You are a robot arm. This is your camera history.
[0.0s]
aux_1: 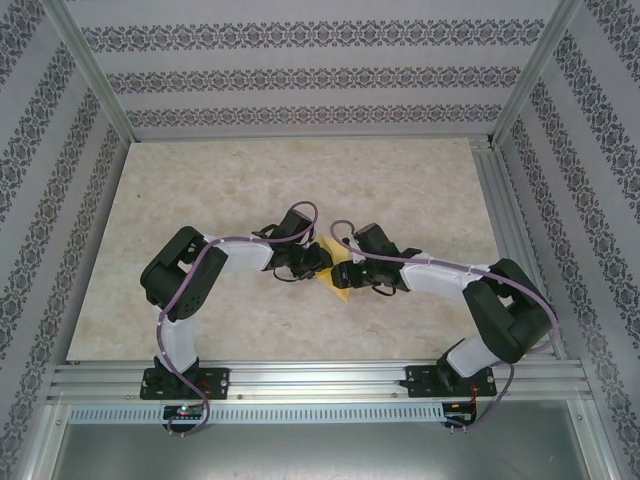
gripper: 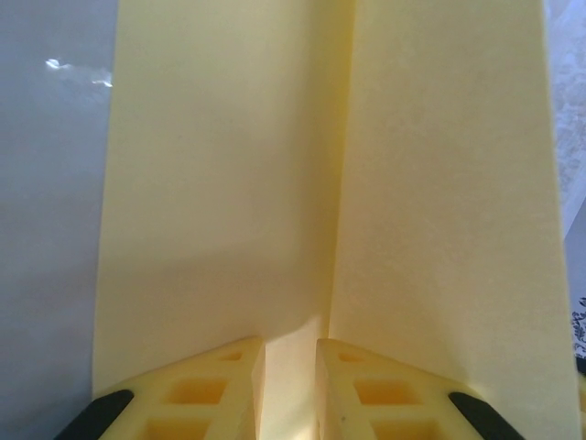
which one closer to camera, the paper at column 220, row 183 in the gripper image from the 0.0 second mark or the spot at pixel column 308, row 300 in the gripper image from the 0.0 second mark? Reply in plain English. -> In the depth comparison of the paper at column 220, row 183 in the gripper image from the 0.0 second mark and the spot at pixel column 308, row 300 in the gripper image from the 0.0 second mark, the closer one is the paper at column 220, row 183 in the gripper image from the 0.0 second mark.
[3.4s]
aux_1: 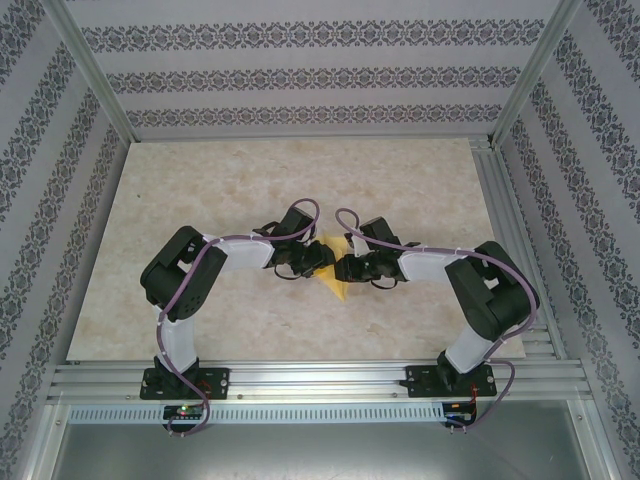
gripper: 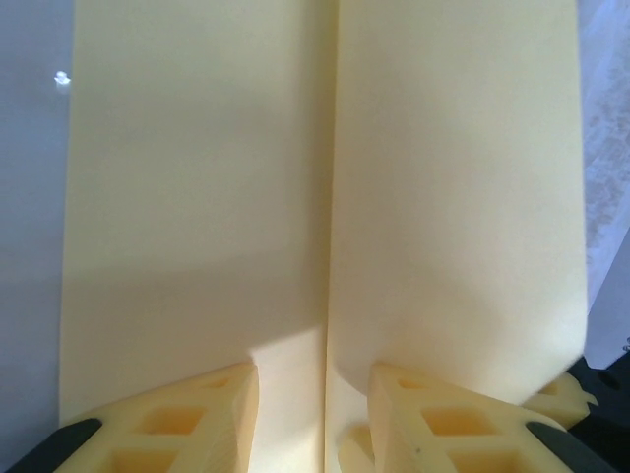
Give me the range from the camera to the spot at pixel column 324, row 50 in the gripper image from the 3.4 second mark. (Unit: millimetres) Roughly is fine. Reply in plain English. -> The camera depth at the spot at pixel column 324, row 50 in the gripper image from the 3.4 second mark is 83 millimetres.
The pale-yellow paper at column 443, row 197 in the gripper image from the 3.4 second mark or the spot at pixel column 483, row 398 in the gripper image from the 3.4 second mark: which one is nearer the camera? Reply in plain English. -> Weighing the pale-yellow paper at column 443, row 197 in the gripper image from the 3.4 second mark against the spot at pixel column 483, row 398 in the gripper image from the 3.4 second mark for camera distance, the nearer is the spot at pixel column 483, row 398 in the gripper image from the 3.4 second mark.
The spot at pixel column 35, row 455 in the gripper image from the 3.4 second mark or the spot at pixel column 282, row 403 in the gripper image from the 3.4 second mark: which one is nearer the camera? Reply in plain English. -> Of the spot at pixel column 35, row 455 in the gripper image from the 3.4 second mark and the spot at pixel column 282, row 403 in the gripper image from the 3.4 second mark, the lower depth value goes to the spot at pixel column 35, row 455 in the gripper image from the 3.4 second mark.
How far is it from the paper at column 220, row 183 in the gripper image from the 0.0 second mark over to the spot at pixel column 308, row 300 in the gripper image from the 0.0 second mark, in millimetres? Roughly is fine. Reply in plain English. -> distance from the paper at column 220, row 183 in the gripper image from the 0.0 second mark to the spot at pixel column 308, row 300 in the gripper image from the 0.0 second mark is roughly 43 millimetres
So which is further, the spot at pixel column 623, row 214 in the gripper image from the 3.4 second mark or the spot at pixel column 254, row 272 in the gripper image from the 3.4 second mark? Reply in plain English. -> Checking the spot at pixel column 623, row 214 in the gripper image from the 3.4 second mark against the spot at pixel column 254, row 272 in the gripper image from the 3.4 second mark, the farther from the camera turns out to be the spot at pixel column 623, row 214 in the gripper image from the 3.4 second mark.
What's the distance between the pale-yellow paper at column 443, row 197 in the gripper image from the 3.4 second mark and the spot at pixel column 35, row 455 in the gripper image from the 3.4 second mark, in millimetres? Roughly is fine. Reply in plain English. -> Going straight from the pale-yellow paper at column 443, row 197 in the gripper image from the 3.4 second mark to the spot at pixel column 35, row 455 in the gripper image from the 3.4 second mark covers 92 millimetres.
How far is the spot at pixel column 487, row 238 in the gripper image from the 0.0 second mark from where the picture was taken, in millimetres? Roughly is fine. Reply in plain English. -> The camera's distance to the spot at pixel column 487, row 238 in the gripper image from the 0.0 second mark comes out to 70 millimetres.
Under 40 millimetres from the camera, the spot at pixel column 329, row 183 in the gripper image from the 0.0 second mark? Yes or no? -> No
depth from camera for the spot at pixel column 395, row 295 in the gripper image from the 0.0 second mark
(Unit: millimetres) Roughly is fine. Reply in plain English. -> The range from the camera to the spot at pixel column 395, row 295 in the gripper image from the 0.0 second mark is 81 millimetres.
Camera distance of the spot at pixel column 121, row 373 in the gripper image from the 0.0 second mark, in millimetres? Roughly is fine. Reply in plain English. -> Seen from the camera, the spot at pixel column 121, row 373 in the gripper image from the 0.0 second mark lies at a depth of 64 millimetres.
